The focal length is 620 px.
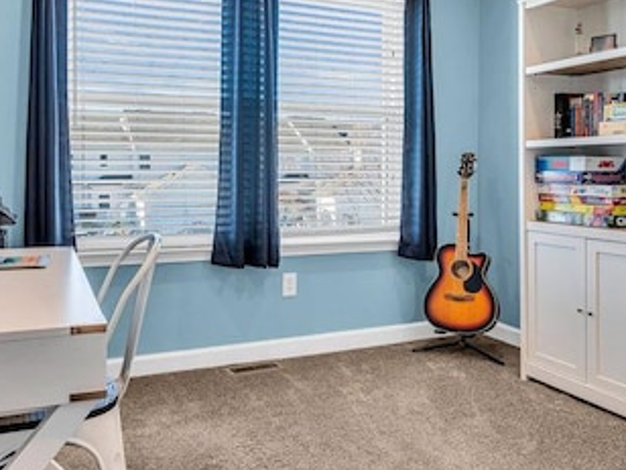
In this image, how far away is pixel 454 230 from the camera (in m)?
3.87

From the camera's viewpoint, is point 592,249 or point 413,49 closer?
point 592,249

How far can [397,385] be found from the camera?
308 centimetres

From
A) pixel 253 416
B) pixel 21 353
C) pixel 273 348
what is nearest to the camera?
pixel 21 353

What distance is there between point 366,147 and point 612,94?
1.30 m

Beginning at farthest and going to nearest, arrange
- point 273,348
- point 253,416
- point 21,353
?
point 273,348
point 253,416
point 21,353

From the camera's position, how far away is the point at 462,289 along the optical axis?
347cm

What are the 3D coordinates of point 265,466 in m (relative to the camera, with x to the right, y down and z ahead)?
(-0.17, 0.80, 2.28)

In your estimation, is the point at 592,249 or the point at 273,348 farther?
the point at 273,348

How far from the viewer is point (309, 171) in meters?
3.48

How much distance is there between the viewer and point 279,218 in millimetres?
3359

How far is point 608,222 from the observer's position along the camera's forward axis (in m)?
2.79

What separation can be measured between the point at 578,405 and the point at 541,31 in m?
1.77

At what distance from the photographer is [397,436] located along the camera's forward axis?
8.32 ft

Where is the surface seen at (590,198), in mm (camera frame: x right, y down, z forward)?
(1236, -176, 2854)

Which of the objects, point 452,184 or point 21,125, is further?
point 452,184

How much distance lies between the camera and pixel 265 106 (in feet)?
10.3

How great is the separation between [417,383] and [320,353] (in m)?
0.64

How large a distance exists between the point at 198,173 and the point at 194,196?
0.38 feet

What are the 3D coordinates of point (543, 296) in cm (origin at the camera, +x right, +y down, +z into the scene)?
(109, 27, 307)

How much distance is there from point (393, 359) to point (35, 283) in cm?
237

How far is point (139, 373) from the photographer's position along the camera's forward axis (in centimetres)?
312

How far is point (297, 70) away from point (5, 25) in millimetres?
1484
